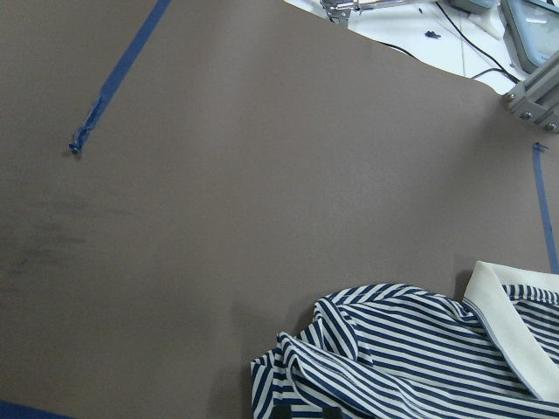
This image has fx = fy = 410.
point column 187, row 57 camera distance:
13.3 in
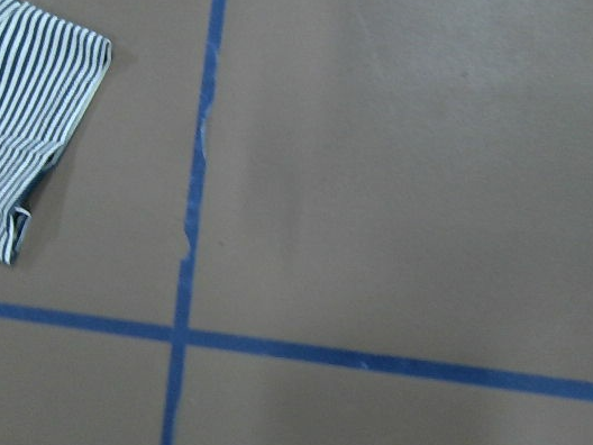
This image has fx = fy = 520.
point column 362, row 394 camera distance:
11.1 in
